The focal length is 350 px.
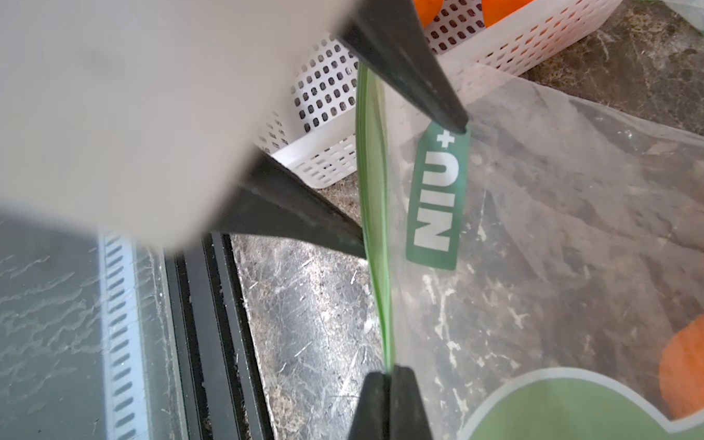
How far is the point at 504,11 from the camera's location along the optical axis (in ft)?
0.75

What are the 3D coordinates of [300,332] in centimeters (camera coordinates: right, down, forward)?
(-3.7, 7.8, 27.7)

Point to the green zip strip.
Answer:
(372, 204)

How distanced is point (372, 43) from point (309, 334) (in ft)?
0.73

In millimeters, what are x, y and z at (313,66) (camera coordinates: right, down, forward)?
(-37, -144, 345)

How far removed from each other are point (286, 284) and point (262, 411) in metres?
0.08

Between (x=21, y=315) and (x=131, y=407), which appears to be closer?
(x=131, y=407)

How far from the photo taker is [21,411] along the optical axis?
0.35 m

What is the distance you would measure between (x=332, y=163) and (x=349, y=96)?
96mm

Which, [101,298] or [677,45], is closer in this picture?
[677,45]

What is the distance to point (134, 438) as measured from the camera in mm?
299

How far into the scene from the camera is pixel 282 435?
0.26 meters

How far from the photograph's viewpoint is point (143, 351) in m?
0.32

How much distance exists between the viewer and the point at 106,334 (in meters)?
0.34

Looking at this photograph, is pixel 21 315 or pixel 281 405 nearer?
pixel 281 405

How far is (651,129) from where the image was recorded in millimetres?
223

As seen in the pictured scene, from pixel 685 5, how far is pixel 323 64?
284mm

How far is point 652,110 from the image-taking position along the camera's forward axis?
22.7 centimetres
